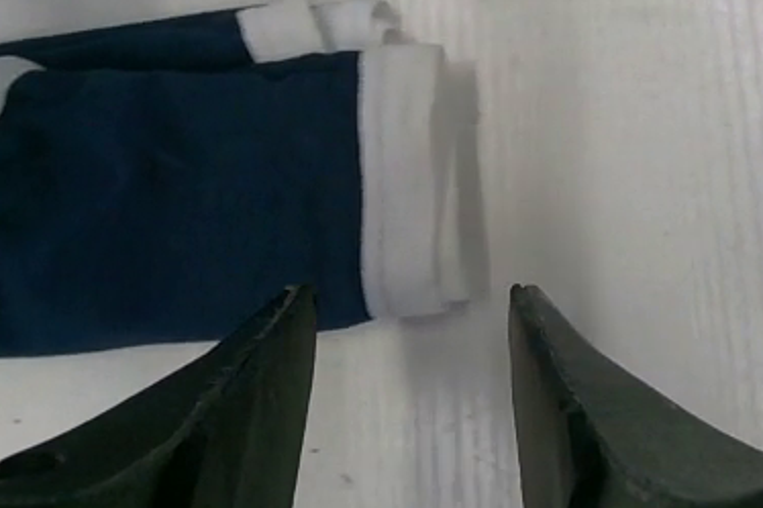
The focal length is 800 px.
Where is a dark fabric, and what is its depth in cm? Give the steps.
Pixel: (154, 184)
Endpoints: (52, 39), (92, 348)
Span in pixels = √((92 − 52)² + (348 − 39)²) = 312 px
Actual span ≈ 7.8 cm
Distance from the camera = focal length × actual span ÷ span in pixels = 800 × 7.8 ÷ 312 = 20.0 cm
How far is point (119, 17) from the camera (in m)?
0.205
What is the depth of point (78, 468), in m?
0.069
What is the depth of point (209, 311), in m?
0.189
